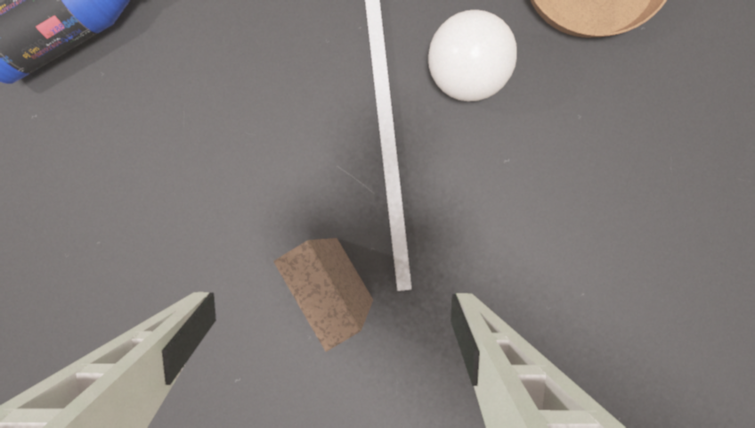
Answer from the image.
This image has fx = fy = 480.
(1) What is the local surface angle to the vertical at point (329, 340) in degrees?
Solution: 90
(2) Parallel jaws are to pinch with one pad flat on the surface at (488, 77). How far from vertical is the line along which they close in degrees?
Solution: 49
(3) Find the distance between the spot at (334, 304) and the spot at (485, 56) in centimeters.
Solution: 17
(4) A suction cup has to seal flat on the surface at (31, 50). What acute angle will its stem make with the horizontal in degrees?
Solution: 25
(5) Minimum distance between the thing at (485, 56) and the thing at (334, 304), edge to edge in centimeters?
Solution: 12
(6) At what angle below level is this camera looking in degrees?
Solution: 87
